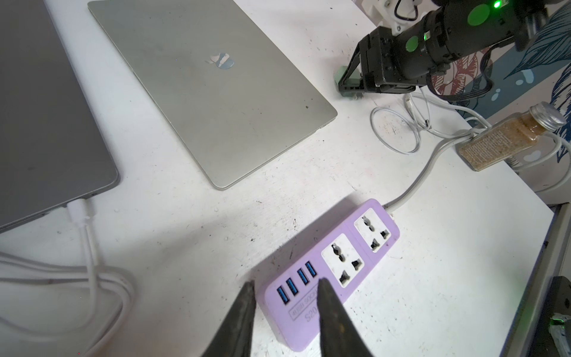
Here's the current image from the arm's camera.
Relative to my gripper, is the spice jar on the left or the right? right
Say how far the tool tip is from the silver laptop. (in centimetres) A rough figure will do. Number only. 24
